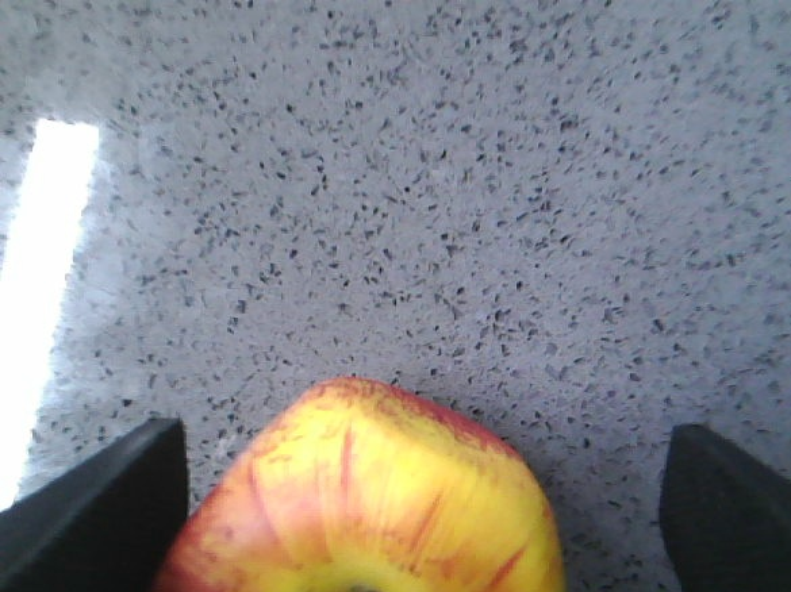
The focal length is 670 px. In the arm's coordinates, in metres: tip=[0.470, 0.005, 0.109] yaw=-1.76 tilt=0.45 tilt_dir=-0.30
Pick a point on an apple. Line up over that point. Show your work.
Apple: pixel (376, 521)
Going straight down, the gripper lands at: (432, 468)
Offset right in the image: about -0.010 m
Offset up in the image: about -0.003 m
Image right, in the arm's axes = (cos(yaw), sin(yaw)) = (cos(-1.76), sin(-1.76)) = (-0.188, -0.982)
Image up, in the arm's axes = (-sin(yaw), cos(yaw)) = (0.982, -0.188)
Move = offset right * image right + offset up * image up = -0.010 * (-0.188, -0.982) + (-0.003) * (0.982, -0.188) = (-0.001, 0.010) m
Target = tip + move = (0.470, 0.005) + (-0.001, 0.010) = (0.469, 0.015) m
Distance to move = sqrt((-0.001)^2 + 0.010^2) = 0.010 m
Lined up to begin with (within 0.02 m)? 0.010 < 0.02, so yes
